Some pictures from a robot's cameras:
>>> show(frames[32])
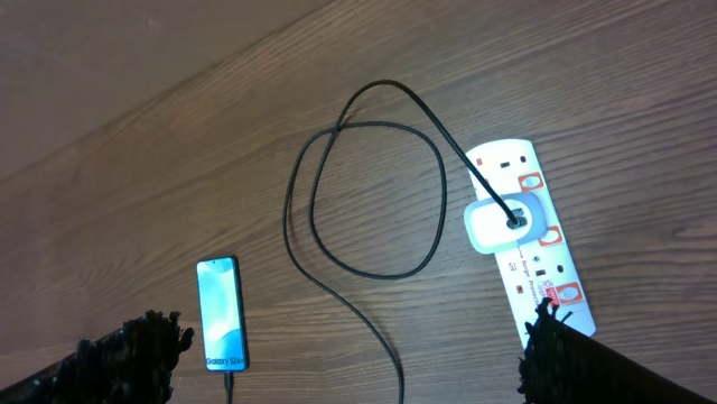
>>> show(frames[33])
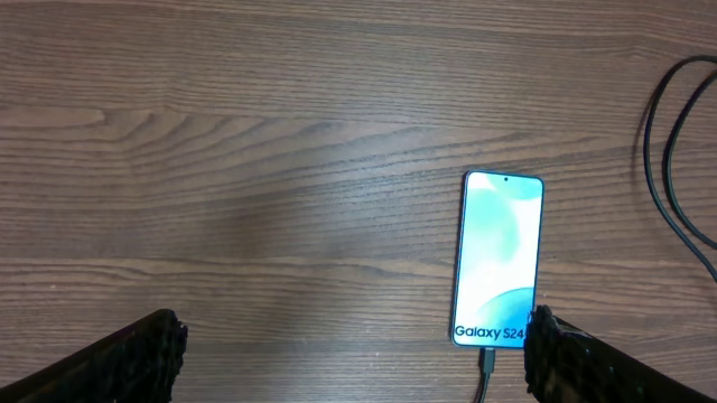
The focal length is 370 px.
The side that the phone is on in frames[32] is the left.
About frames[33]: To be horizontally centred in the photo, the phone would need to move left.
